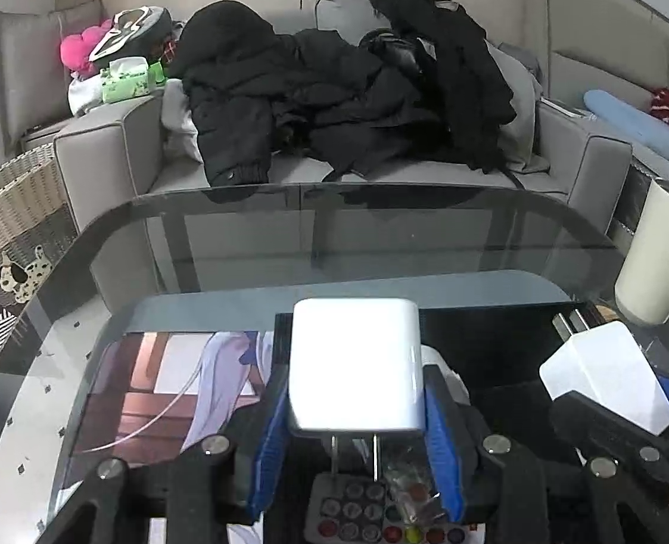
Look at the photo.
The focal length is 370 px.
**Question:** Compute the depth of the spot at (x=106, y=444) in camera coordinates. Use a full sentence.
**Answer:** In this image, the depth of the spot at (x=106, y=444) is roughly 17.3 cm.

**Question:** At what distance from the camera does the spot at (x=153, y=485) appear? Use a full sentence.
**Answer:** Seen from the camera, the spot at (x=153, y=485) lies at a depth of 6.8 cm.

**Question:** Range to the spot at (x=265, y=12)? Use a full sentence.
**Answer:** Relative to the camera, the spot at (x=265, y=12) sits at a depth of 103.8 cm.

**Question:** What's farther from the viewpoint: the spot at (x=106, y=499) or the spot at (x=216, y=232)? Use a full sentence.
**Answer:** Of the spot at (x=106, y=499) and the spot at (x=216, y=232), the more remote from the camera is the spot at (x=216, y=232).

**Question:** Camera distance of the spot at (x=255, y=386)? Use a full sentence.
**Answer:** Seen from the camera, the spot at (x=255, y=386) lies at a depth of 21.8 cm.

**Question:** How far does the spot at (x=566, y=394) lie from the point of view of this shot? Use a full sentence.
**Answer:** The distance between the camera and the spot at (x=566, y=394) comes out to 10.9 cm.

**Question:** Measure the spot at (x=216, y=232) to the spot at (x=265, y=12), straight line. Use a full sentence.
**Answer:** The Euclidean distance from the spot at (x=216, y=232) to the spot at (x=265, y=12) measures 109.3 cm.

